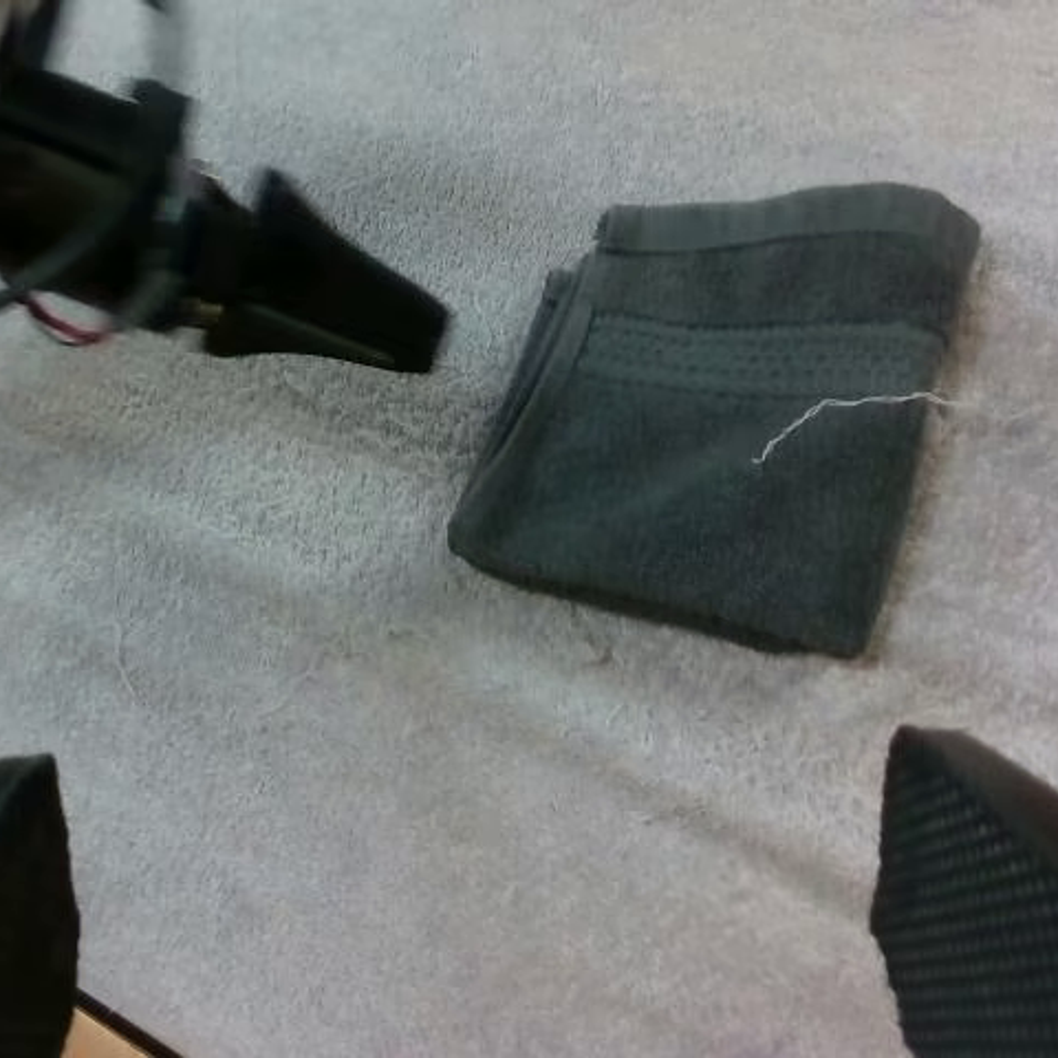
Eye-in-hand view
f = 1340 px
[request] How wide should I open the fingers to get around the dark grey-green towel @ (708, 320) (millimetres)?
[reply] 143 mm
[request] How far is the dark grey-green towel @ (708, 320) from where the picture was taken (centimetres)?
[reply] 48.3 cm
